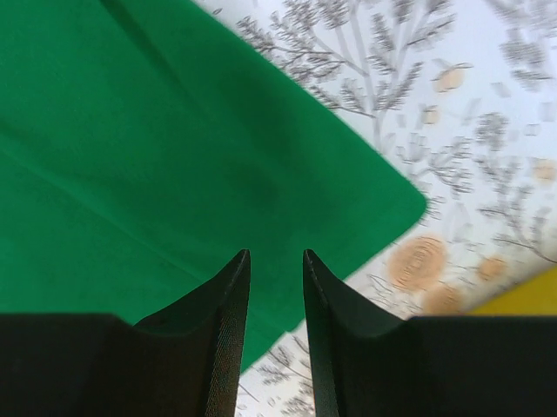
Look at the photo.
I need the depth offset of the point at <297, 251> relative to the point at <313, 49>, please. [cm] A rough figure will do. 4
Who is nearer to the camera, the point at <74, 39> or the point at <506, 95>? point at <74, 39>
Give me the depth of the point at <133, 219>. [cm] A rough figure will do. 17
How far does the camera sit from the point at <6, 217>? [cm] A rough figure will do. 16
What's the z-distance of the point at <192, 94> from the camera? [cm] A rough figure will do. 15
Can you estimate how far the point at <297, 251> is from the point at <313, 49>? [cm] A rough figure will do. 10
